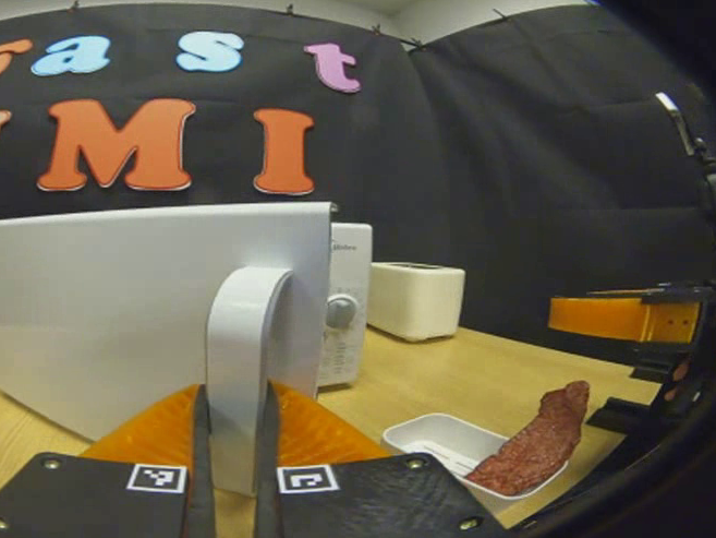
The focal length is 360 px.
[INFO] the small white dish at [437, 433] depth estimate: 11 inches
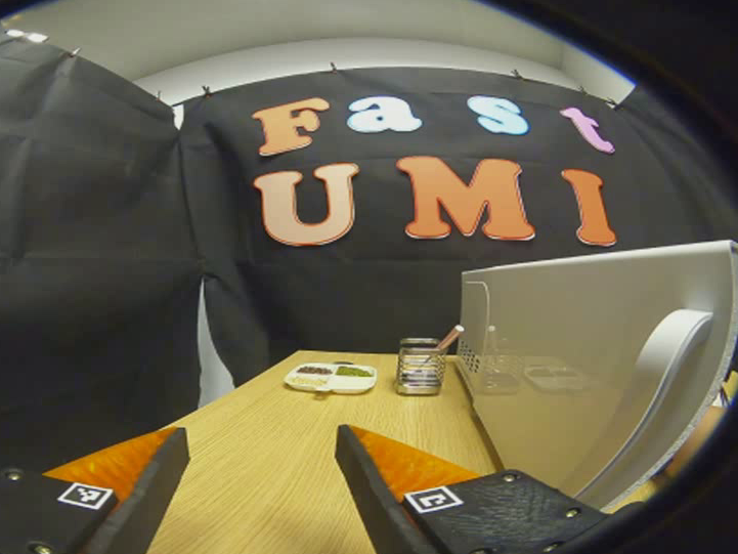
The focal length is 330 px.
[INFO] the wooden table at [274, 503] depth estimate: 8 inches
